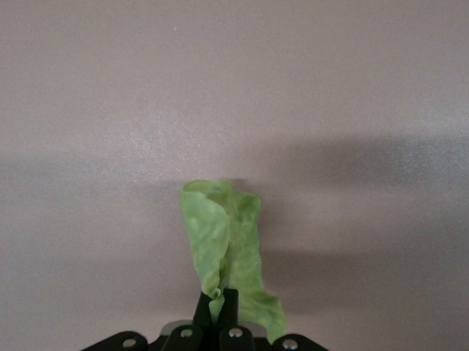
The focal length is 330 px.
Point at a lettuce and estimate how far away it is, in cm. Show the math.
Location: (221, 215)
Edge pixels: (196, 269), (259, 255)
Span in the image = √((259 − 196)² + (269 − 255)²) = 65 px
Actual span ≈ 3.5 cm
Depth = focal length × actual span ÷ span in the image = 330 × 3.5 ÷ 65 = 17.8 cm
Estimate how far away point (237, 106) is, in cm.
21.8
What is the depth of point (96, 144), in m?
0.228
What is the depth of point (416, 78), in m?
0.208
